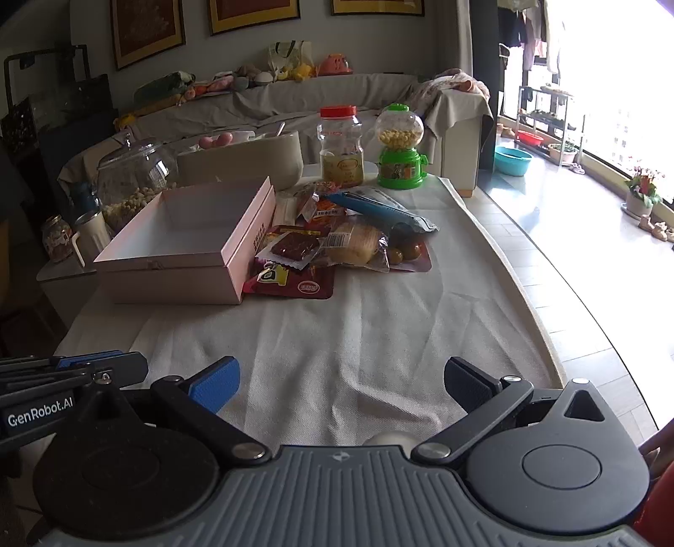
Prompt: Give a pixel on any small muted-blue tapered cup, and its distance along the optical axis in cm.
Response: The camera can't see the small muted-blue tapered cup from here.

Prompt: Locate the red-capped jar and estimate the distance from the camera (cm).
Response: (340, 147), 51.8 cm

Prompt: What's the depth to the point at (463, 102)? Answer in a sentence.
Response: The distance from the camera to the point at (463, 102) is 137.5 cm.

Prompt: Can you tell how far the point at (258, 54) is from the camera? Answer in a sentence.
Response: Measured from the camera, the point at (258, 54) is 180.5 cm away.

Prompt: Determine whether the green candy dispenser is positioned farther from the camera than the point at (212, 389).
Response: yep

